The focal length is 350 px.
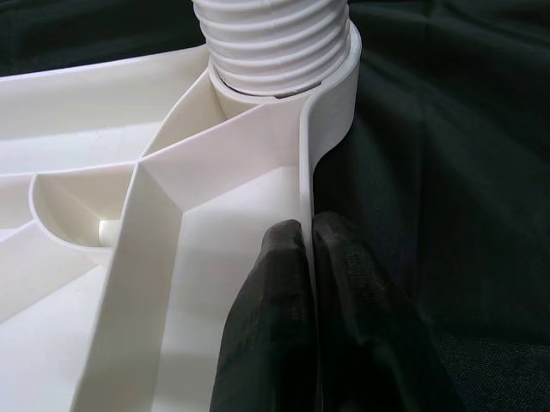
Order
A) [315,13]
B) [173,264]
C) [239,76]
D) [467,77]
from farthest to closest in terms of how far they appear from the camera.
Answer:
[467,77] → [173,264] → [239,76] → [315,13]

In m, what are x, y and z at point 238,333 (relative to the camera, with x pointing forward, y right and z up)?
(0.061, -0.007, -0.023)

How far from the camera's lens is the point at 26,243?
0.464 ft

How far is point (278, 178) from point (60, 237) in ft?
0.313

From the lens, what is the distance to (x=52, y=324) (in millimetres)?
149

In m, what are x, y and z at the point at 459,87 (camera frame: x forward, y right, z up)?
(0.185, 0.098, 0.062)

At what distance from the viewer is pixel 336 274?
0.067 meters

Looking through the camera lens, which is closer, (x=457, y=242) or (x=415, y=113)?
(x=457, y=242)

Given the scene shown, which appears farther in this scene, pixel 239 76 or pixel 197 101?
pixel 197 101

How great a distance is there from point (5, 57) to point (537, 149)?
0.400 meters

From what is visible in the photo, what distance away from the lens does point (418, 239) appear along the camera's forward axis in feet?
0.475

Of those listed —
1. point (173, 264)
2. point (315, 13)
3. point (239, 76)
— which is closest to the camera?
point (315, 13)

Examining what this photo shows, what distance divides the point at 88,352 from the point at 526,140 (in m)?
0.196

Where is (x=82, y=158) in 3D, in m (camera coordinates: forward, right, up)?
(0.209, -0.117, 0.028)

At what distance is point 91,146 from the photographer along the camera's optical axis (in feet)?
0.700

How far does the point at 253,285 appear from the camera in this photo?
0.223ft

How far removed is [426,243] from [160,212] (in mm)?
114

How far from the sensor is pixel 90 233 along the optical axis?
0.162 meters

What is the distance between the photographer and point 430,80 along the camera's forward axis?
0.190m

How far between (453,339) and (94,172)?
0.157 m

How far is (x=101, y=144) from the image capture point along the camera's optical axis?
0.697 ft

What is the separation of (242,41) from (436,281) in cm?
11.3

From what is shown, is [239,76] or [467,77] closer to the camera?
[239,76]
